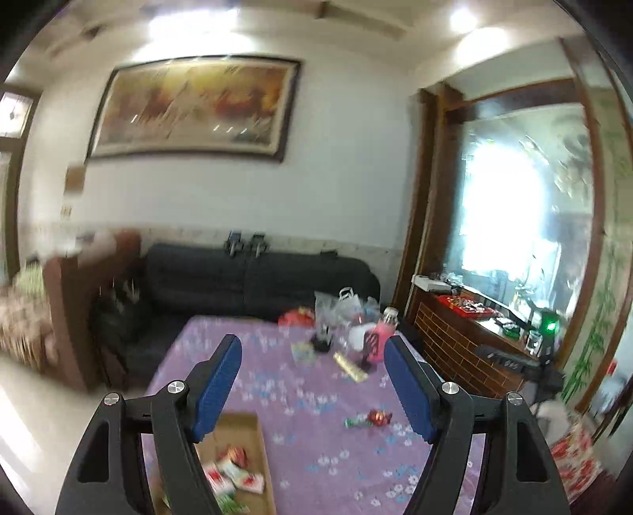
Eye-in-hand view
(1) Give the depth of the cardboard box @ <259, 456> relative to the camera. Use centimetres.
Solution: About 38.9 centimetres
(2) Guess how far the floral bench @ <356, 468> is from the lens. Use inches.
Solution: About 15.3 inches
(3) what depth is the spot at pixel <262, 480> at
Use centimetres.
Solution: About 32.2 centimetres
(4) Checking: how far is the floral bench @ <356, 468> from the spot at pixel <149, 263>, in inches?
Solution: About 70.9 inches
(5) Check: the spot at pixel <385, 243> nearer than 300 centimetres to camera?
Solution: Yes
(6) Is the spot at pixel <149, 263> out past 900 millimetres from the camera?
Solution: Yes
